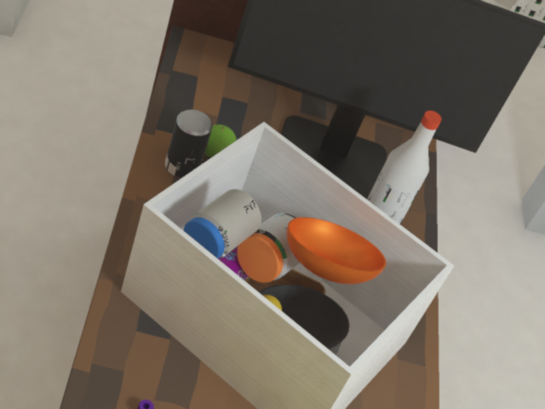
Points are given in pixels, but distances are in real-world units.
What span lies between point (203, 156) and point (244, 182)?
109mm

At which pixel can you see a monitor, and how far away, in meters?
[386,70], 1.856 meters

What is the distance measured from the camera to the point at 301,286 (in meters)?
1.709

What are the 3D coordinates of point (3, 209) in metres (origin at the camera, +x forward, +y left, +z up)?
(2.627, 0.694, -0.012)

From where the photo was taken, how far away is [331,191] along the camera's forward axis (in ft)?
5.551

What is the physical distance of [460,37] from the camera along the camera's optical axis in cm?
177.6

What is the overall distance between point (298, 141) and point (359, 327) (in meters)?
0.445

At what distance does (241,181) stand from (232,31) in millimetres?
509

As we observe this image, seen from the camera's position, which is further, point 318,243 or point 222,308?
point 318,243

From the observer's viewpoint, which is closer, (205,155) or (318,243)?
(318,243)

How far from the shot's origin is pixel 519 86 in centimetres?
360.8

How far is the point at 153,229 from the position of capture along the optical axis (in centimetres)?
154.3

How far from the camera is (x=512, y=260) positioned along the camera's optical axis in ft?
9.858

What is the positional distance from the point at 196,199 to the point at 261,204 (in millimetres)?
178

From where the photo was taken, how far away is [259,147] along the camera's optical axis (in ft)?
5.737

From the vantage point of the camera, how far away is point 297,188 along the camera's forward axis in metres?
1.739

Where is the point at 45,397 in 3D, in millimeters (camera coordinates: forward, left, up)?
(2301, 514, -436)

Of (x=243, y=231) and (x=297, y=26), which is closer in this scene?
(x=243, y=231)
